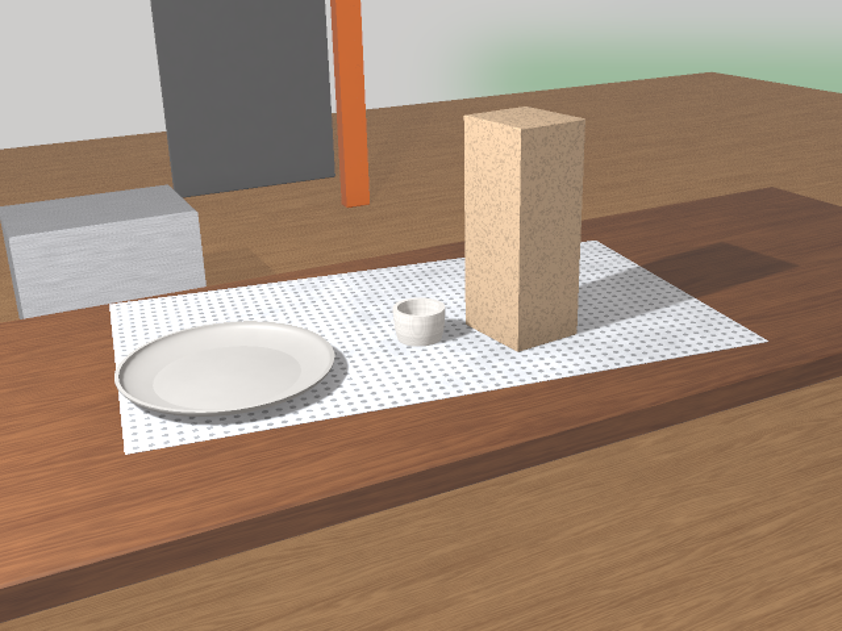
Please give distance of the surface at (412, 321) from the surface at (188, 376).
223mm
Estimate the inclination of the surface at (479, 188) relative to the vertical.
0 degrees
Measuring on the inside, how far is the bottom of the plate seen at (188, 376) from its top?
14mm
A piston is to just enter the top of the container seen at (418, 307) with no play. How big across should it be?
44mm
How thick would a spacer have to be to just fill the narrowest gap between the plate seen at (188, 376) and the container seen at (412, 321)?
73mm
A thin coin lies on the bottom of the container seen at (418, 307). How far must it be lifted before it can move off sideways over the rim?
30mm
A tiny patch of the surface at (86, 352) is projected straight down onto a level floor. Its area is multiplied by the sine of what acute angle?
90 degrees
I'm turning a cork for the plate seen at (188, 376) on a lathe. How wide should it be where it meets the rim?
197mm
